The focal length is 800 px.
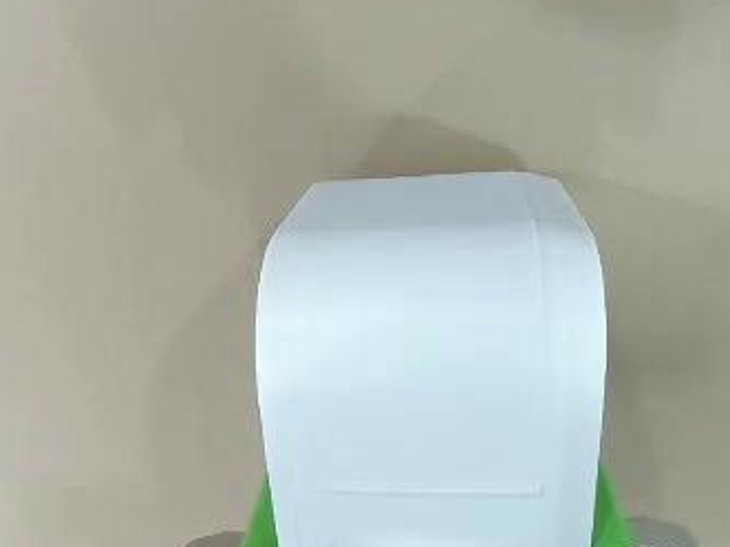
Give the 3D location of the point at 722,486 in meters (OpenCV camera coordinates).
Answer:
(0.090, 0.055, 0.185)

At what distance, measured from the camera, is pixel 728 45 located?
14.9cm

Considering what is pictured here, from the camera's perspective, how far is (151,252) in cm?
17.8

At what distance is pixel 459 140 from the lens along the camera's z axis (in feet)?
0.532

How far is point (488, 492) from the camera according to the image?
0.111 m

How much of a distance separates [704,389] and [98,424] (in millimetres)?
151

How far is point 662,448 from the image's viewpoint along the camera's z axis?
7.18 inches

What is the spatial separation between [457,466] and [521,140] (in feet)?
0.253

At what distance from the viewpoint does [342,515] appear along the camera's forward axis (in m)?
0.114

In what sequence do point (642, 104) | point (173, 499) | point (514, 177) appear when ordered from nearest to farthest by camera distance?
1. point (514, 177)
2. point (642, 104)
3. point (173, 499)

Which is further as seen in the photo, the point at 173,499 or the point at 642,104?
the point at 173,499

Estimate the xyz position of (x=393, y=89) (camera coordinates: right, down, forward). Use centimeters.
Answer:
(0.6, -3.8, 16.0)

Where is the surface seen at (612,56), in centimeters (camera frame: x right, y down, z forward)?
(5.0, -4.4, 15.3)

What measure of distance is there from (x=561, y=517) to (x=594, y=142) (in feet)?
0.268

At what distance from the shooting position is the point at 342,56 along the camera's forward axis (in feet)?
0.521

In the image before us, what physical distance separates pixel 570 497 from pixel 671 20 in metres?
0.098

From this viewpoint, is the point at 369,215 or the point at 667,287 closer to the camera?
the point at 369,215

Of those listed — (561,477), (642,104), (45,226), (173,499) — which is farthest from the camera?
(173,499)

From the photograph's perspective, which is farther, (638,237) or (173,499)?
(173,499)

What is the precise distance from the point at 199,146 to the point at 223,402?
6.2 cm

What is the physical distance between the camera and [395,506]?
0.113 meters

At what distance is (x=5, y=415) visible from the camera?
0.652 feet

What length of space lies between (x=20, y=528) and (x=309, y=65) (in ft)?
0.514
